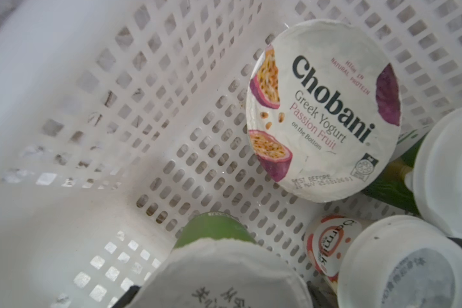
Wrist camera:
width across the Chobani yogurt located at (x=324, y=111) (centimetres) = 9.0
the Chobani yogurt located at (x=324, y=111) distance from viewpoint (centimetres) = 12.1
